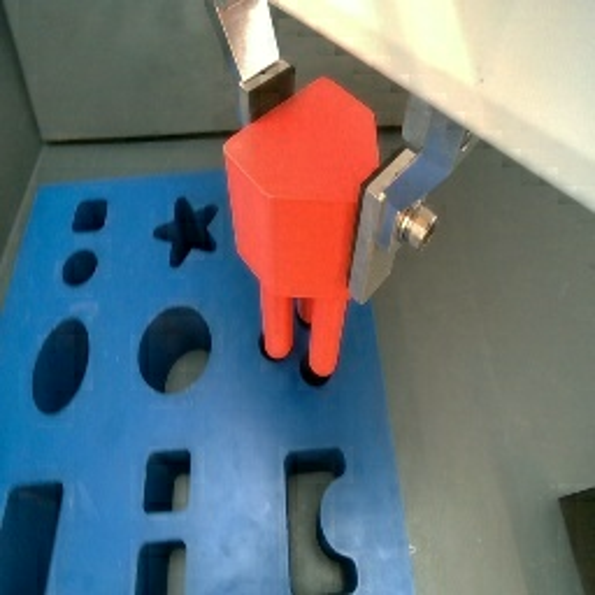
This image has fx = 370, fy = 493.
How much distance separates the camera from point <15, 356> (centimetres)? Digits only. 21.4
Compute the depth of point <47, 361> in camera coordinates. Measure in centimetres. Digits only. 22.1
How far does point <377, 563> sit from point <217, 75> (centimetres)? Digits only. 31.9
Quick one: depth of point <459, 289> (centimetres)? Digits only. 28.6
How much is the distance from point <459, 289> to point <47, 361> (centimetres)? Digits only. 29.1
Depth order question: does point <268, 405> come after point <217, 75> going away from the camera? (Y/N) N.
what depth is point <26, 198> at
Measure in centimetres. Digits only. 32.5
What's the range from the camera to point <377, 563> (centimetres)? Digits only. 17.1
